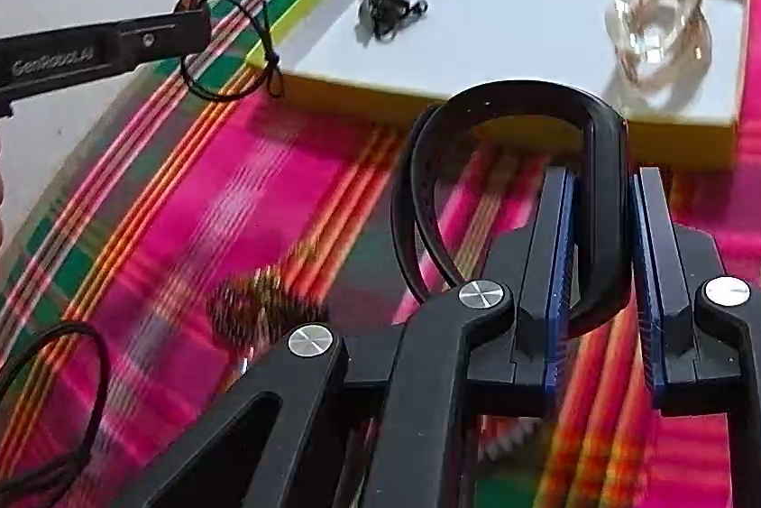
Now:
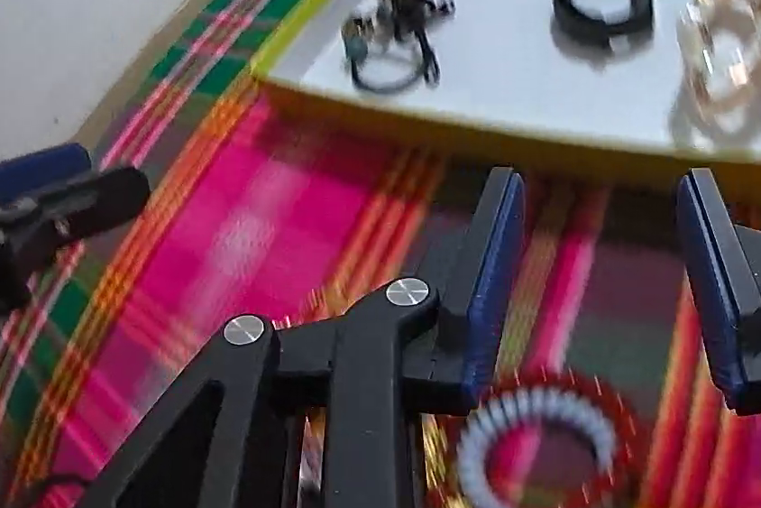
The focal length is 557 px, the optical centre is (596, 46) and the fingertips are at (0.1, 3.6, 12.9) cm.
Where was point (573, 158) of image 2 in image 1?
[515, 126]
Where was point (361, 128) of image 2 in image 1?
[341, 108]
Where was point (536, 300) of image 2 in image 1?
[478, 247]
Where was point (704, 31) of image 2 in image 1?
[629, 19]
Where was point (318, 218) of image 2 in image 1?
[299, 184]
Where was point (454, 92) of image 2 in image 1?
[423, 77]
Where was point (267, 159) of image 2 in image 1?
[257, 137]
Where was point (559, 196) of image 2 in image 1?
[506, 161]
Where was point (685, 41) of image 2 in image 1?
[613, 29]
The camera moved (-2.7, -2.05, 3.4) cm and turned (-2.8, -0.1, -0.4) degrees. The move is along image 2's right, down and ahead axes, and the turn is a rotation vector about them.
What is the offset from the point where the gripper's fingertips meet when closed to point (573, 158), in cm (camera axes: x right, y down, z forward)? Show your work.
Match in image 1: (515, 126)
Lens distortion: small
Corrected for the turn = (515, 126) rotated by (2.8, 0.1, 0.4) degrees = (516, 98)
Disparity in y = 98 - 158 = -60 px
Pixels from centre = 98 - 46 = 52 px
Depth = (focal length * move down - pixels from centre * move ahead) / disparity = (557 * (-2.05) - 52 * 3.4) / (-60) = (-1141.85 - 176.8) / (-60) = -1318.65 / (-60) = 22.0 cm
Right of the camera = (x - centre x) * depth / focal length = (573 - 596) * 22.0 / 557 = -0.9 cm
Down from the camera = (y - centre y) * depth / focal length = (158 - 46) * 22.0 / 557 = 4.4 cm
From the fingertips = (right, down, depth) - fingertips = (-0.9, 4.4, 22.0) - (0.1, 3.6, 12.9) = (-1.0, 0.8, 9.1) cm
Is that point where the fingertips would close? no
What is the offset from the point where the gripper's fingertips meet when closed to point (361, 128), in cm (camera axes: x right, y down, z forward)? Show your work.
Match in image 1: (341, 108)
Lens distortion: noticeable, but triangulation still works here
Corrected for the turn = (341, 108) rotated by (2.8, 0.1, 0.4) degrees = (343, 79)
Disparity in y = 79 - 128 = -49 px
Pixels from centre = 79 - 46 = 33 px
Depth = (focal length * move down - pixels from centre * move ahead) / disparity = (557 * (-2.05) - 33 * 3.4) / (-49) = (-1141.85 - 112.2) / (-49) = -1254.05 / (-49) = 25.6 cm
Right of the camera ≈ -11.6 cm
Down from the camera ≈ 4.0 cm
From the fingertips = (right, down, depth) - fingertips = (-11.6, 4.0, 25.6) - (0.1, 3.6, 12.9) = (-11.7, 0.4, 12.7) cm
Is that point where the fingertips would close? no
